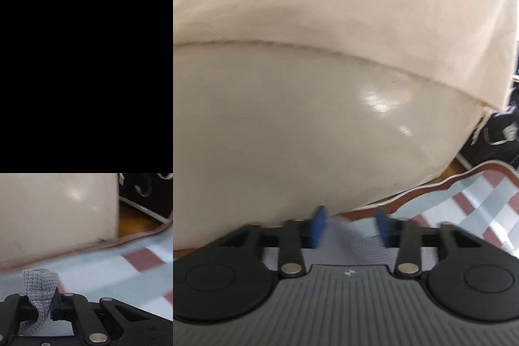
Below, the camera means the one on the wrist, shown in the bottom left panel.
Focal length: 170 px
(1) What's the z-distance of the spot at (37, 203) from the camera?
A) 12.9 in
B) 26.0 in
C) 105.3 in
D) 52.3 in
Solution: A) 12.9 in
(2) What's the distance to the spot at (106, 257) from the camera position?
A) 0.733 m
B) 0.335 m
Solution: B) 0.335 m
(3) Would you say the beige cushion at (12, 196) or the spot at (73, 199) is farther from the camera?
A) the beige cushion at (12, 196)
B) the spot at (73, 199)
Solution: B) the spot at (73, 199)
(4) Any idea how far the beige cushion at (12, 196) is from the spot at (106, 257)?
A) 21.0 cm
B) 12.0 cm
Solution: A) 21.0 cm
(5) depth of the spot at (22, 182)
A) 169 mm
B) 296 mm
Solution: B) 296 mm
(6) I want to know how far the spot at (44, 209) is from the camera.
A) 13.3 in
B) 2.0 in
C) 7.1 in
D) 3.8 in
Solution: A) 13.3 in
